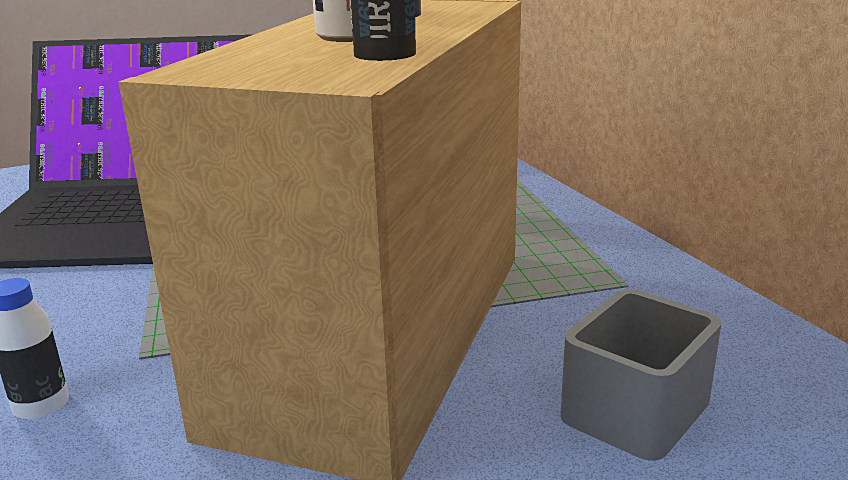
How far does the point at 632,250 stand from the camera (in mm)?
888

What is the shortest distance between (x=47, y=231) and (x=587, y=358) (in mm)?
691

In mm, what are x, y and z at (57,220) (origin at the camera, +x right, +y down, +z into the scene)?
(-455, -24, 974)

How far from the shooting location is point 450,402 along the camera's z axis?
2.098 feet

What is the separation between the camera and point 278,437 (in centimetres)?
56.5

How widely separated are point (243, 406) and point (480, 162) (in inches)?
10.98

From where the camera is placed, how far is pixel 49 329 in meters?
0.628

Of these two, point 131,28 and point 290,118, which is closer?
point 290,118

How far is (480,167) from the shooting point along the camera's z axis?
2.207ft

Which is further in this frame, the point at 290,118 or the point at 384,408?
the point at 384,408

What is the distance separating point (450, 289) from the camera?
2.046 feet

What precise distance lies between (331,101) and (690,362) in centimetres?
31.8

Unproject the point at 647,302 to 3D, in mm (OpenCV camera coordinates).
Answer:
(182, 51, 639)

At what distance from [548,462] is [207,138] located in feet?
1.080

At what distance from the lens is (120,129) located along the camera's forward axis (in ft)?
3.588

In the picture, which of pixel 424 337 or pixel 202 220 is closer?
pixel 202 220

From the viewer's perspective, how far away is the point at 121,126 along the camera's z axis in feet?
3.590

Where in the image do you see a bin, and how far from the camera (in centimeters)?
(633, 390), 55.5 centimeters
